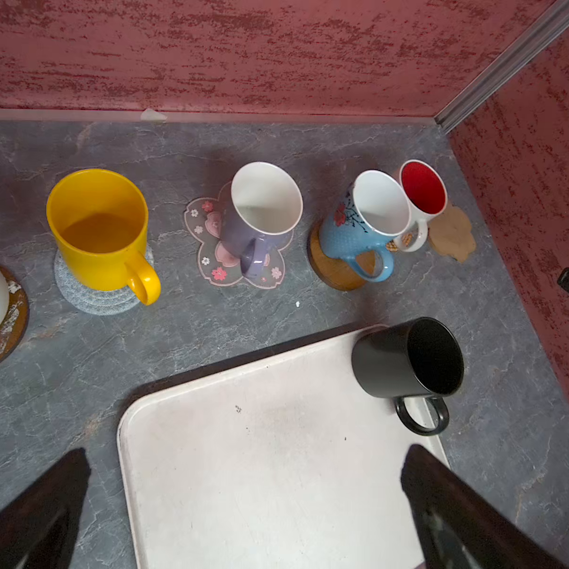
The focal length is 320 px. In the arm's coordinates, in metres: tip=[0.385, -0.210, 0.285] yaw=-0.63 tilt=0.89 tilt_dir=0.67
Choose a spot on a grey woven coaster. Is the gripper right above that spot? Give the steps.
Grey woven coaster: at (105, 303)
Going straight down, the gripper lands at: (165, 430)
Offset right in the image ~ -0.076 m
Offset up in the image ~ 0.121 m
Image right, in the arm's axes = (cos(yaw), sin(yaw)) = (cos(-0.63), sin(-0.63)) = (0.808, -0.589)
Image up, in the arm's axes = (-sin(yaw), cos(yaw)) = (0.589, 0.808)
Move = offset right * image right + offset up * image up = -0.076 * (0.808, -0.589) + 0.121 * (0.589, 0.808) = (0.010, 0.143) m
Target = tip + move = (0.385, -0.210) + (0.010, 0.143) = (0.395, -0.067) m
Distance to move = sqrt(0.010**2 + 0.143**2) = 0.143 m
Lined up (within 0.02 m)? 0.143 >= 0.02, so no
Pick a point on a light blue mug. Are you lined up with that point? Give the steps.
Light blue mug: at (358, 212)
Going straight down, the gripper lands at: (165, 430)
Offset right in the image ~ 0.185 m
Offset up in the image ~ 0.213 m
Image right, in the arm's axes = (cos(yaw), sin(yaw)) = (cos(-0.63), sin(-0.63)) = (0.808, -0.589)
Image up, in the arm's axes = (-sin(yaw), cos(yaw)) = (0.589, 0.808)
Move = offset right * image right + offset up * image up = 0.185 * (0.808, -0.589) + 0.213 * (0.589, 0.808) = (0.275, 0.063) m
Target = tip + move = (0.385, -0.210) + (0.275, 0.063) = (0.660, -0.147) m
Distance to move = sqrt(0.275**2 + 0.063**2) = 0.282 m
Lined up (within 0.02 m)? 0.282 >= 0.02, so no
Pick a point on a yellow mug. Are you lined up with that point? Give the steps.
Yellow mug: at (95, 204)
Going straight down, the gripper lands at: (165, 430)
Offset right in the image ~ -0.092 m
Offset up in the image ~ 0.203 m
Image right, in the arm's axes = (cos(yaw), sin(yaw)) = (cos(-0.63), sin(-0.63)) = (0.808, -0.589)
Image up, in the arm's axes = (-sin(yaw), cos(yaw)) = (0.589, 0.808)
Move = offset right * image right + offset up * image up = -0.092 * (0.808, -0.589) + 0.203 * (0.589, 0.808) = (0.045, 0.218) m
Target = tip + move = (0.385, -0.210) + (0.045, 0.218) = (0.430, 0.008) m
Distance to move = sqrt(0.045**2 + 0.218**2) = 0.223 m
Lined up (within 0.02 m)? 0.223 >= 0.02, so no
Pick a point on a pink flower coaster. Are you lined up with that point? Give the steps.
Pink flower coaster: at (218, 265)
Going straight down, the gripper lands at: (165, 430)
Offset right in the image ~ 0.052 m
Offset up in the image ~ 0.182 m
Image right, in the arm's axes = (cos(yaw), sin(yaw)) = (cos(-0.63), sin(-0.63)) = (0.808, -0.589)
Image up, in the arm's axes = (-sin(yaw), cos(yaw)) = (0.589, 0.808)
Move = offset right * image right + offset up * image up = 0.052 * (0.808, -0.589) + 0.182 * (0.589, 0.808) = (0.149, 0.116) m
Target = tip + move = (0.385, -0.210) + (0.149, 0.116) = (0.534, -0.094) m
Distance to move = sqrt(0.149**2 + 0.116**2) = 0.189 m
Lined up (within 0.02 m)? 0.189 >= 0.02, so no
